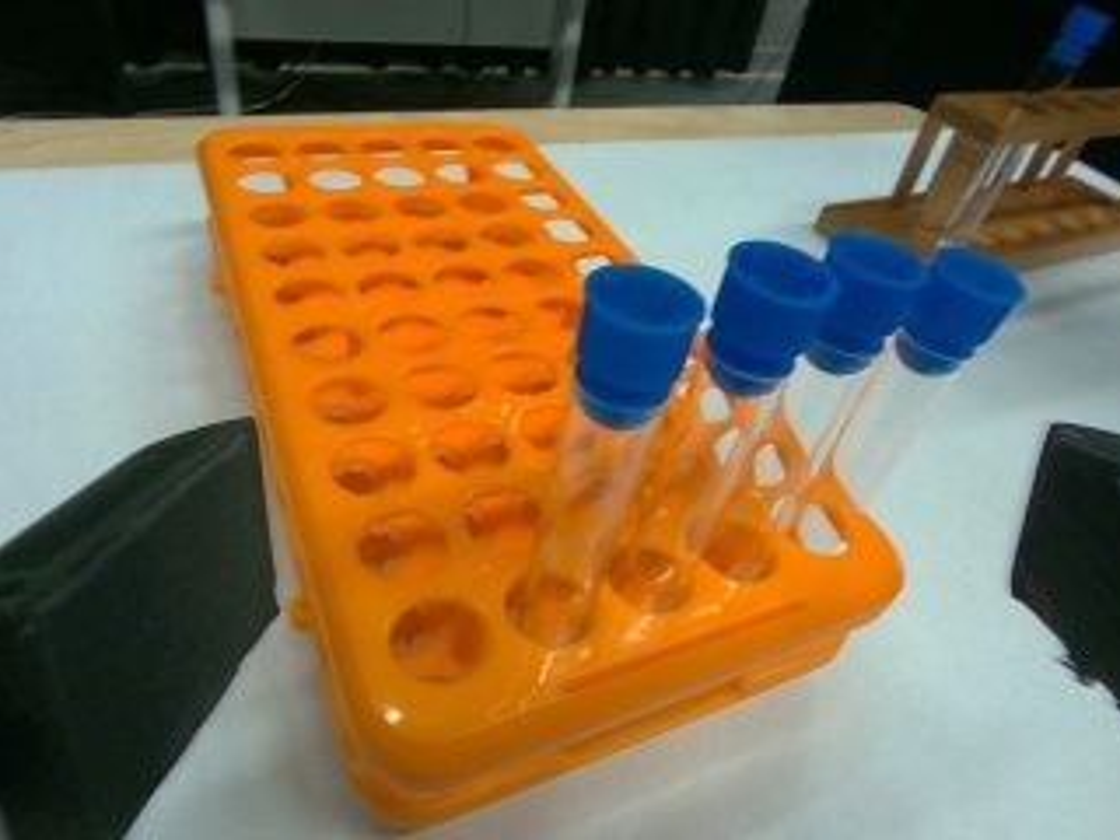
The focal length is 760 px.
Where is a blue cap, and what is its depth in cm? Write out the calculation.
Pixel: (645, 306)
Edge pixels: (625, 429), (648, 266)
Size in pixels = √((648 − 625)² + (429 − 266)²) = 165 px
True size ≈ 2.3 cm
Depth = focal length × true size / size in pixels = 760 × 2.3 / 165 = 10.6 cm
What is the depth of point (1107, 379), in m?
0.345
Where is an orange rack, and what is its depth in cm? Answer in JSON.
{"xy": [414, 239], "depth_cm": 24.1}
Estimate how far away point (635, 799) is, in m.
0.171
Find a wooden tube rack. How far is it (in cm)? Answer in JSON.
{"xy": [1051, 222], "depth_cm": 43.9}
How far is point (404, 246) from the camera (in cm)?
23.5
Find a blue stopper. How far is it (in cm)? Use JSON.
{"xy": [971, 299], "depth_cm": 12.8}
